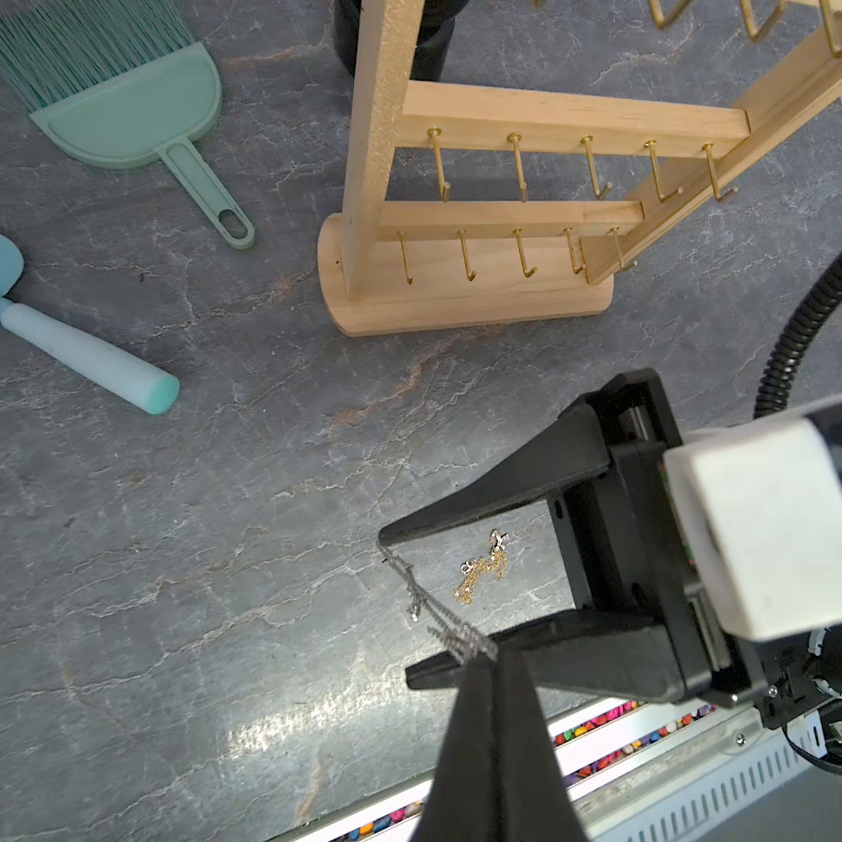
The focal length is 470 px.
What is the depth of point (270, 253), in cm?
35.1
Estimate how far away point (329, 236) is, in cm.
35.4
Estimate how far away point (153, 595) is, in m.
0.300
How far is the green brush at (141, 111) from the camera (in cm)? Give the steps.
Actual span ≈ 11.4 cm
Edge pixels: (80, 159), (211, 58)
Span in the image = sqrt((211 - 80)^2 + (159 - 58)^2) = 165 px
Distance = focal length * actual span / span in the image = 470 * 11.4 / 165 = 32.5 cm
